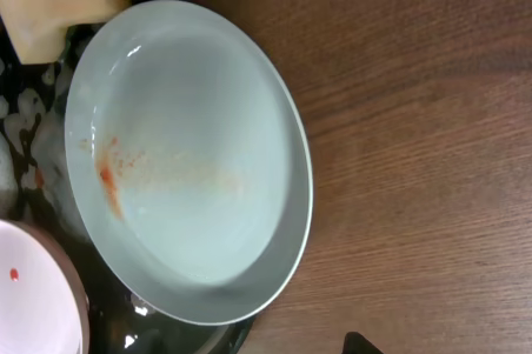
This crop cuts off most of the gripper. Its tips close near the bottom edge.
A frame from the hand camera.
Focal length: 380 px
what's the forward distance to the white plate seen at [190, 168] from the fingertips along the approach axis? 17.1 cm
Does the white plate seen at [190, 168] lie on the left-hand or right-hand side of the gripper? left
